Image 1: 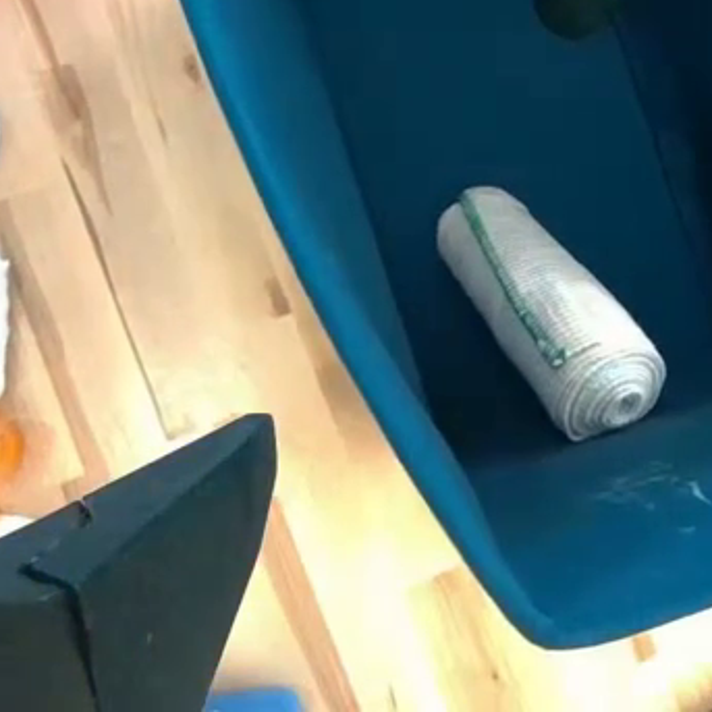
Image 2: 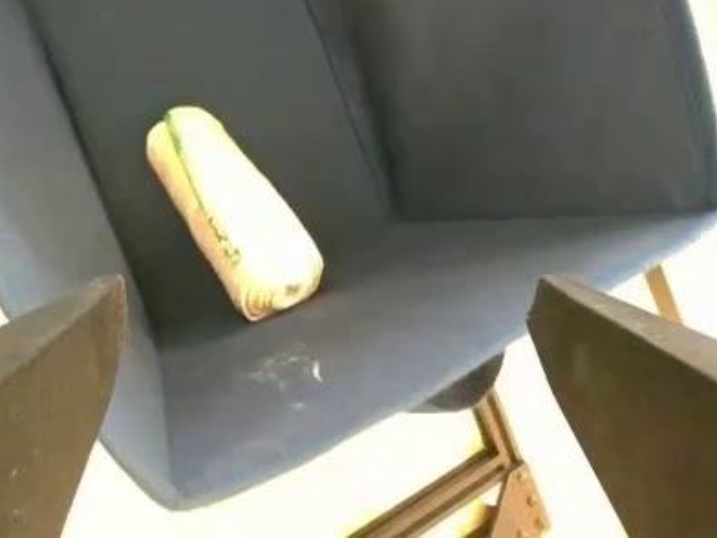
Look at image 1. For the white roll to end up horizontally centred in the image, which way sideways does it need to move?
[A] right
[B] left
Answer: B
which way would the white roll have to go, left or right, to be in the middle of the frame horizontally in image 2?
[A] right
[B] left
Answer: A
